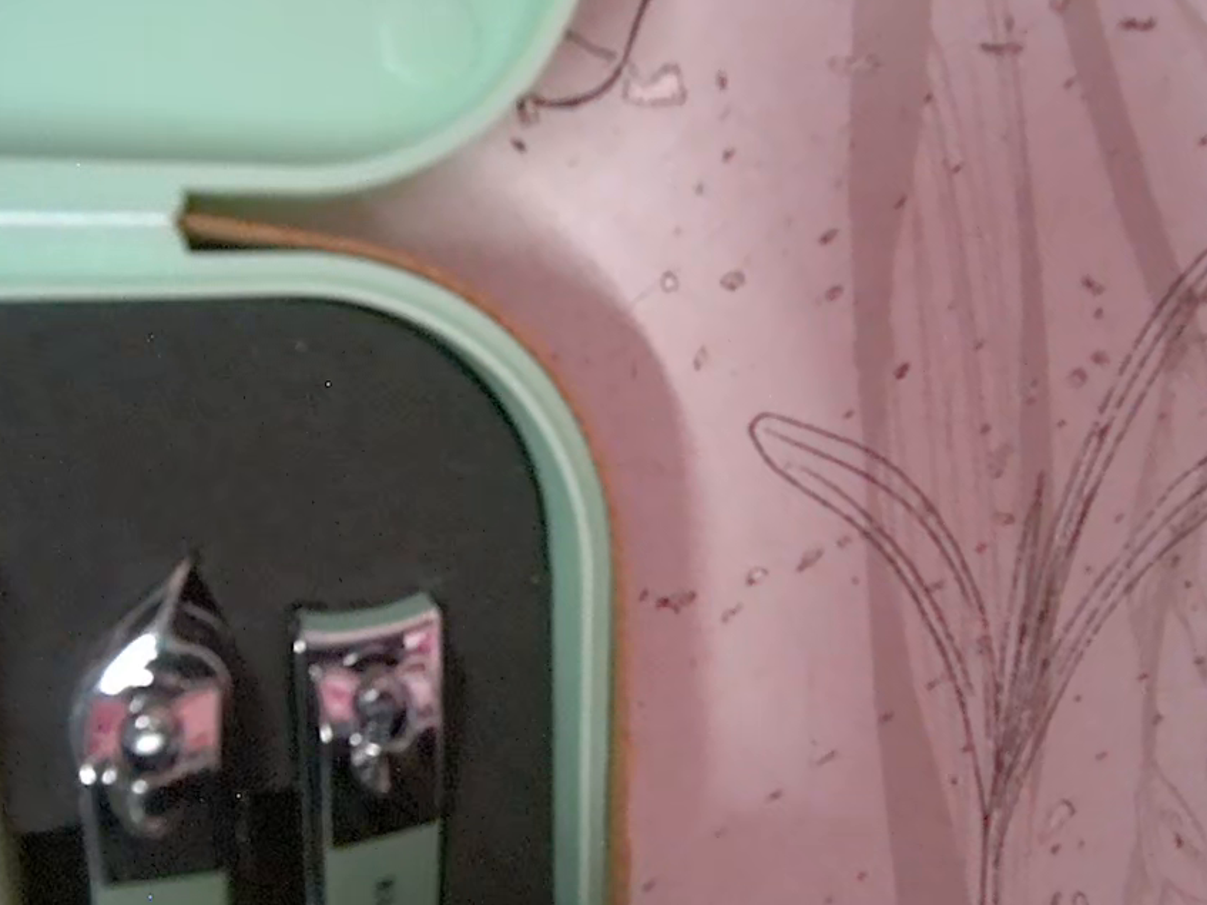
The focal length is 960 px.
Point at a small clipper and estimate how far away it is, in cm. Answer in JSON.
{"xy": [376, 653], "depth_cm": 8.3}
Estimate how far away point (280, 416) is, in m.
0.079
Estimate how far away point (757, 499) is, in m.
0.109
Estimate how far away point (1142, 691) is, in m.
0.134
